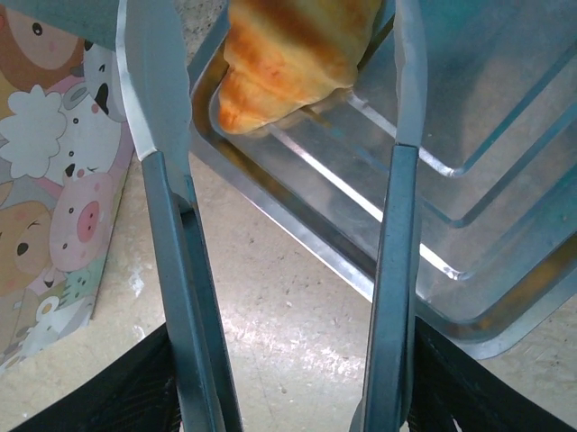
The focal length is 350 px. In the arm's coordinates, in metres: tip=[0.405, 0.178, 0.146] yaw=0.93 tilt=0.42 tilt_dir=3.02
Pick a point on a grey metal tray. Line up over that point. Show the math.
Grey metal tray: at (487, 226)
Where the gripper would land: (341, 240)
Error right in the image ≈ 0.085 m
Error up in the image ≈ 0.011 m
Image right, in the arm's axes = (cos(yaw), sin(yaw)) = (cos(0.93), sin(0.93)) = (0.598, 0.802)
Image up, in the arm's axes = (-sin(yaw), cos(yaw)) = (-0.802, 0.598)
Move = error right × image right + error up × image up = 0.085 × (0.598, 0.802) + 0.011 × (-0.802, 0.598) = (0.042, 0.075) m
Target = tip + move = (0.405, 0.178) + (0.042, 0.075) = (0.447, 0.253) m
Length of the move = √(0.042² + 0.075²) = 0.086 m
Lined up before the move (within 0.02 m)? 0.086 ≥ 0.02, so no
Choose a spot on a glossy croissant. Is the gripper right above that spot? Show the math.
Glossy croissant: at (288, 54)
Where the gripper would land: (341, 240)
Error right in the image ≈ -0.021 m
Error up in the image ≈ 0.102 m
Image right, in the arm's axes = (cos(yaw), sin(yaw)) = (cos(0.93), sin(0.93)) = (0.598, 0.802)
Image up, in the arm's axes = (-sin(yaw), cos(yaw)) = (-0.802, 0.598)
Move = error right × image right + error up × image up = -0.021 × (0.598, 0.802) + 0.102 × (-0.802, 0.598) = (-0.094, 0.044) m
Target = tip + move = (0.405, 0.178) + (-0.094, 0.044) = (0.311, 0.222) m
Length of the move = √((-0.094)² + 0.044²) = 0.104 m
Lined up (within 0.02 m)? 0.104 ≥ 0.02, so no
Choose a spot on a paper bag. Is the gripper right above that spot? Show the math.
Paper bag: at (54, 180)
Where the gripper would land: (341, 240)
Error right in the image ≈ -0.152 m
Error up in the image ≈ 0.041 m
Image right, in the arm's axes = (cos(yaw), sin(yaw)) = (cos(0.93), sin(0.93)) = (0.598, 0.802)
Image up, in the arm's axes = (-sin(yaw), cos(yaw)) = (-0.802, 0.598)
Move = error right × image right + error up × image up = -0.152 × (0.598, 0.802) + 0.041 × (-0.802, 0.598) = (-0.124, -0.097) m
Target = tip + move = (0.405, 0.178) + (-0.124, -0.097) = (0.281, 0.081) m
Length of the move = √((-0.124)² + (-0.097)²) = 0.157 m
Lined up (within 0.02 m)? 0.157 ≥ 0.02, so no
